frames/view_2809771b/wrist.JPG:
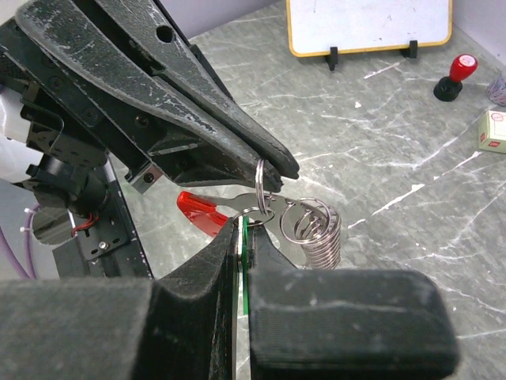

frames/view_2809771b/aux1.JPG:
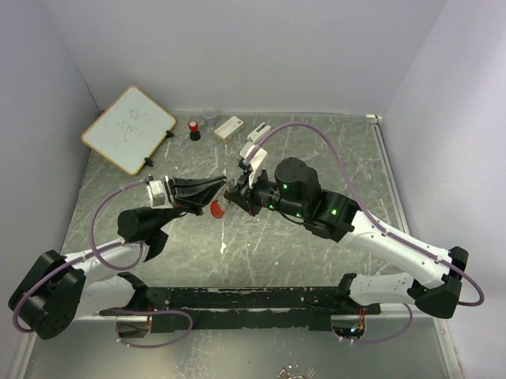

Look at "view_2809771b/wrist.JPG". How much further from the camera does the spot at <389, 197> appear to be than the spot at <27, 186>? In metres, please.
The spot at <389, 197> is 0.097 metres farther back.
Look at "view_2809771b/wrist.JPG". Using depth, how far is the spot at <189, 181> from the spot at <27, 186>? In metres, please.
Estimated: 0.332 metres.
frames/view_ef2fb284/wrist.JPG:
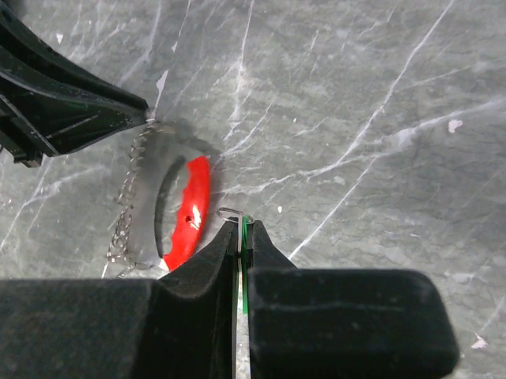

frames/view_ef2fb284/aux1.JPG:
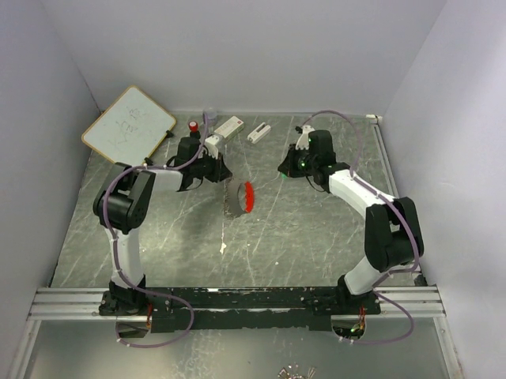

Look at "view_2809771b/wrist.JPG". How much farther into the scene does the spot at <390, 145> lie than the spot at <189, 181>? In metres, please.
Close to 0.351 metres.
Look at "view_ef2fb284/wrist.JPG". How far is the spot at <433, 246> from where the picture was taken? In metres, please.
About 0.215 metres from the camera.
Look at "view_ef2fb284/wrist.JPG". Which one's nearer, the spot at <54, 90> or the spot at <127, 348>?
The spot at <127, 348> is nearer.
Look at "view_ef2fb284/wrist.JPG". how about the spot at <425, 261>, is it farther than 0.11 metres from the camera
yep
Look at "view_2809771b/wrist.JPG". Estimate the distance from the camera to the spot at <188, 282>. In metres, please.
Close to 0.077 metres.
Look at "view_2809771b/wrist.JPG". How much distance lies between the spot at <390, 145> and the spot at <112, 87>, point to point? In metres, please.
Around 0.483 metres, point to point.
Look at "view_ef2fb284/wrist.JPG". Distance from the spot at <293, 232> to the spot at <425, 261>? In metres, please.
Roughly 0.098 metres.
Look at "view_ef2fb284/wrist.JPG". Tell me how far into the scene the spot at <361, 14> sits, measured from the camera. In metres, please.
It's roughly 0.239 metres from the lens.
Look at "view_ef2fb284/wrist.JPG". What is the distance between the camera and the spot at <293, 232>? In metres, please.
The spot at <293, 232> sits about 0.255 metres away.
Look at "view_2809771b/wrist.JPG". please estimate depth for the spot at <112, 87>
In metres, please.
About 0.126 metres.
